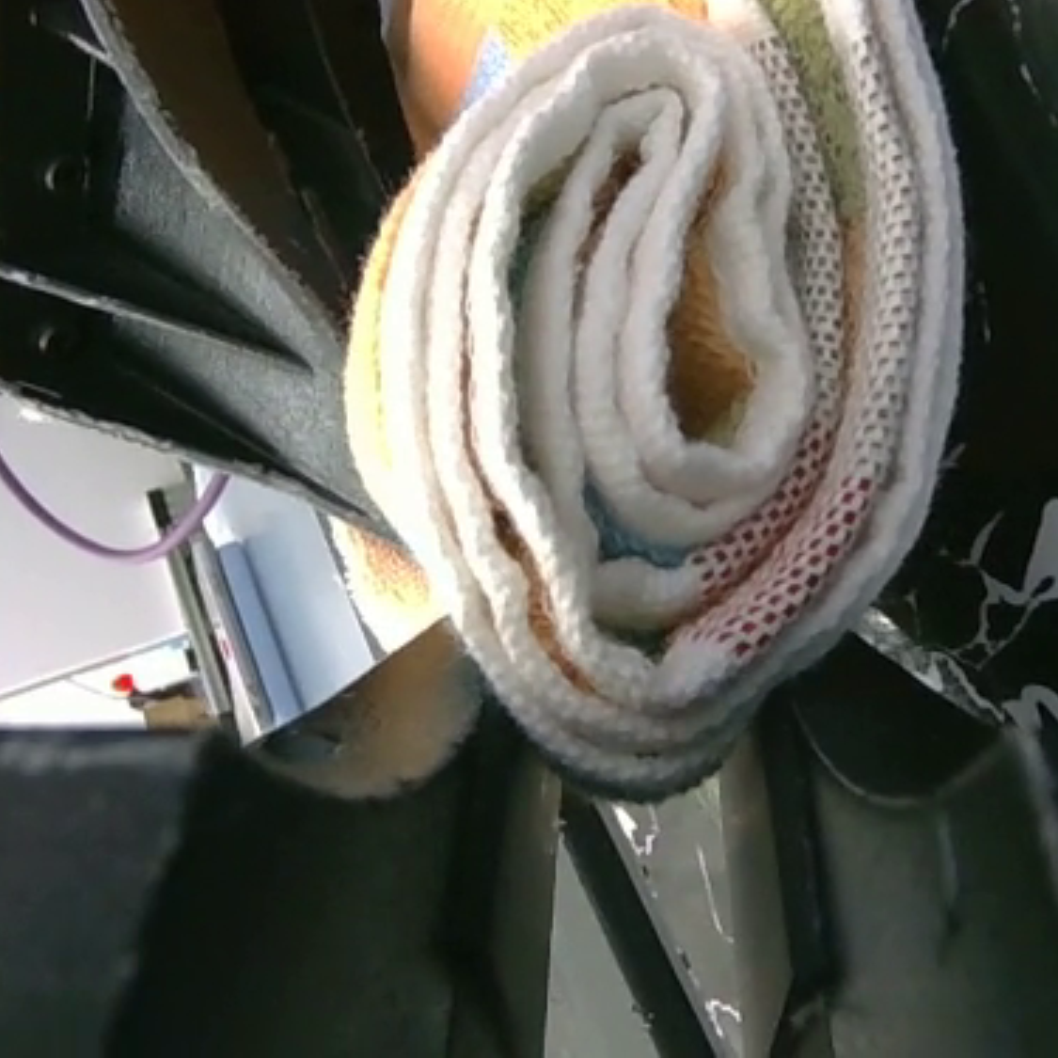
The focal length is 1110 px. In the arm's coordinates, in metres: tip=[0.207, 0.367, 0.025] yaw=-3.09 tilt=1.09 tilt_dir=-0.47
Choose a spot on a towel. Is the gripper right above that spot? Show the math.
Towel: pixel (655, 354)
Where the gripper would land: (738, 505)
Error right in the picture ≈ 0.042 m (as if seen from straight overhead; perspective puts the point's pixel left of the landing spot)
Error up in the picture ≈ 0.045 m
Picture right, in the arm's axes = (cos(yaw), sin(yaw)) = (cos(-3.09), sin(-3.09)) = (-0.999, -0.052)
Picture up, in the arm's axes = (-sin(yaw), cos(yaw)) = (0.052, -0.999)
Move = error right × picture right + error up × picture up = 0.042 × (-0.999, -0.052) + 0.045 × (0.052, -0.999) = (-0.040, -0.047) m
Goal = tip + move = (0.207, 0.367) + (-0.040, -0.047) = (0.167, 0.320) m
Length of the move = √((-0.040)² + (-0.047)²) = 0.062 m
Lined up (within 0.02 m)? 0.062 ≥ 0.02, so no
